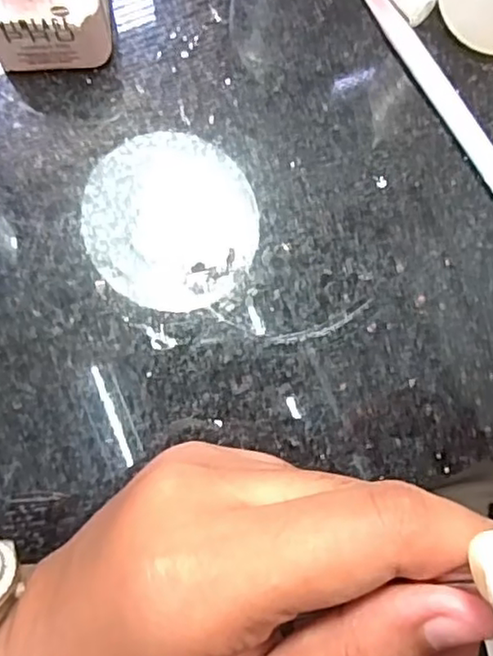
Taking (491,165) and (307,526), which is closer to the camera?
(307,526)

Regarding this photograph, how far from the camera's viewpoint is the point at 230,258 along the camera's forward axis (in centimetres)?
22.4

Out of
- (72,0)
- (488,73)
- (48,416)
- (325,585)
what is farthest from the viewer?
(488,73)

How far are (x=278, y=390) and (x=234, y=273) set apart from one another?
0.141ft

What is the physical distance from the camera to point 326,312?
0.739 feet

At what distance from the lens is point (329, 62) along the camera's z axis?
0.761ft

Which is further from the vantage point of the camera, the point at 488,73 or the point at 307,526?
the point at 488,73

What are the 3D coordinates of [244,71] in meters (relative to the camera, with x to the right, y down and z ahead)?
(-0.001, -0.094, 0.229)

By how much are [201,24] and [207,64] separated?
1.5 centimetres

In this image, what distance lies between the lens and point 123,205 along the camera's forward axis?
22.1cm

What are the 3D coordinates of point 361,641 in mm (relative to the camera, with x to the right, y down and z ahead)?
(22, 58, 125)

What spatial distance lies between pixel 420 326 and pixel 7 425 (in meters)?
0.144

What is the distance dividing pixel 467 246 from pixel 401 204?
0.091 ft

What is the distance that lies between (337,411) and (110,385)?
0.077 m

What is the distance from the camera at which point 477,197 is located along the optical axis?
233 mm

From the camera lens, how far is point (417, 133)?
0.764 feet

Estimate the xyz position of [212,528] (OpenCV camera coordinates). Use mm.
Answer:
(-7, 38, 125)

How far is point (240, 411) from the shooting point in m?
0.220

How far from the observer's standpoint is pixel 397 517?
0.392ft

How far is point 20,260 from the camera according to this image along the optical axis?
0.712 feet

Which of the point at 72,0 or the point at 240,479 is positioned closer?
the point at 240,479

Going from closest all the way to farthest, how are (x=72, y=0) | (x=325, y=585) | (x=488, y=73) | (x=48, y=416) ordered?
(x=325, y=585)
(x=72, y=0)
(x=48, y=416)
(x=488, y=73)
